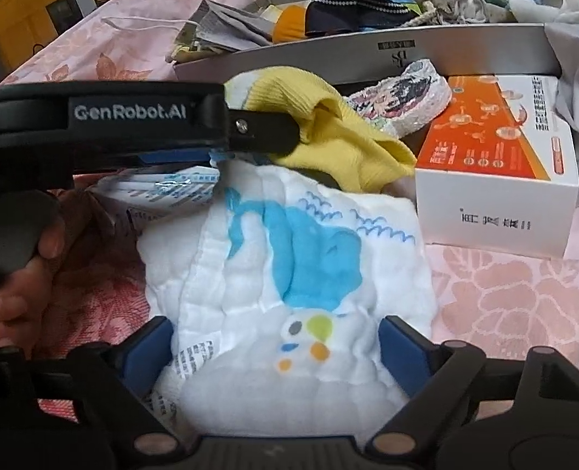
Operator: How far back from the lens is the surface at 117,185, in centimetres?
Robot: Around 21.6 centimetres.
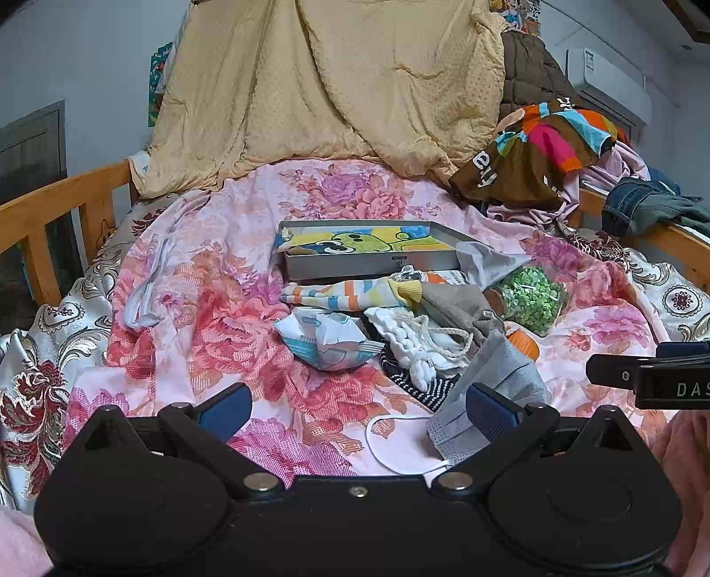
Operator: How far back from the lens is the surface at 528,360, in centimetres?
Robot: Around 20.6 centimetres.
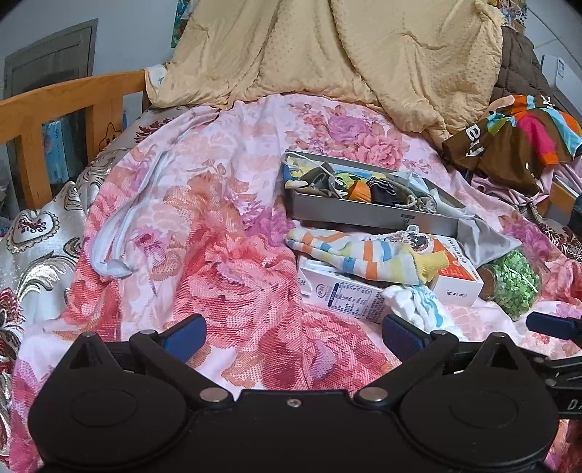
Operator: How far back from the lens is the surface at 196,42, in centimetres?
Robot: Around 74.3 centimetres.
